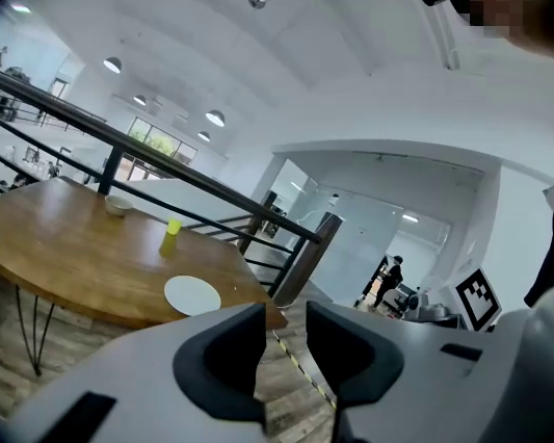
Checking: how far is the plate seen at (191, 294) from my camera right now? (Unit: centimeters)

About 39.8cm.

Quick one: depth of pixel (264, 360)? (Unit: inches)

About 42.5in.

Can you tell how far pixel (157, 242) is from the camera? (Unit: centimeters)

About 52.4cm.

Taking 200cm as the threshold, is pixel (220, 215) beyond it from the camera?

Yes.

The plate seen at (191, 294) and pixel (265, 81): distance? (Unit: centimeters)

About 440.5cm.

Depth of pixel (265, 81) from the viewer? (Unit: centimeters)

About 304.8cm.

